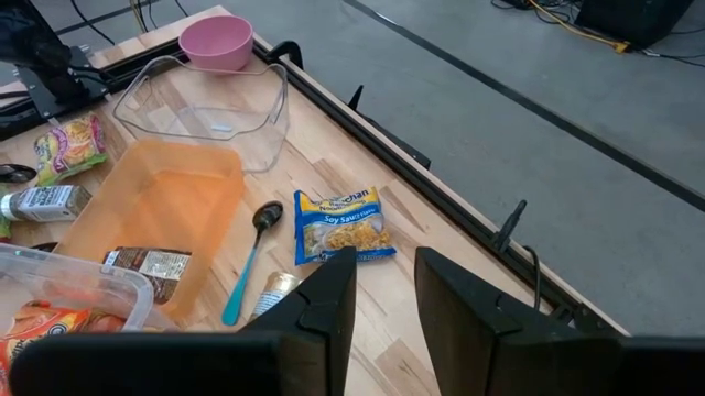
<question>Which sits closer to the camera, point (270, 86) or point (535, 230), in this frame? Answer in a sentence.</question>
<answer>Looking at point (270, 86) and point (535, 230), what sits nearer the lens is point (270, 86).</answer>
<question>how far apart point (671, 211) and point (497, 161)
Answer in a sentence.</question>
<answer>The actual distance between point (671, 211) and point (497, 161) is close to 2.6 ft.</answer>
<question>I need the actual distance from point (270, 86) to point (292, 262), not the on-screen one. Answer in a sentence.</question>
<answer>The distance from point (270, 86) to point (292, 262) is 1.4 ft.</answer>
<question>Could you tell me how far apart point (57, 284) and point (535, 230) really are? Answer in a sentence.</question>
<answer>The segment joining point (57, 284) and point (535, 230) has a length of 5.3 ft.</answer>
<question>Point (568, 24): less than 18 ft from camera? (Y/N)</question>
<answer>Y.</answer>
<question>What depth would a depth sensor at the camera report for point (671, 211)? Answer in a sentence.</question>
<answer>The distance from the camera to point (671, 211) comes out to 5.2 ft.</answer>
